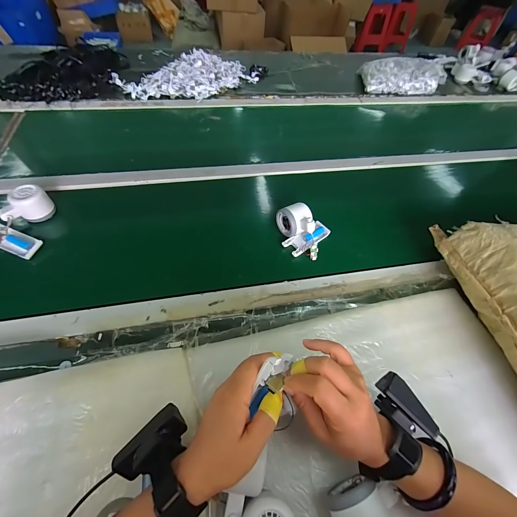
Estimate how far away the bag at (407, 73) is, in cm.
97.0
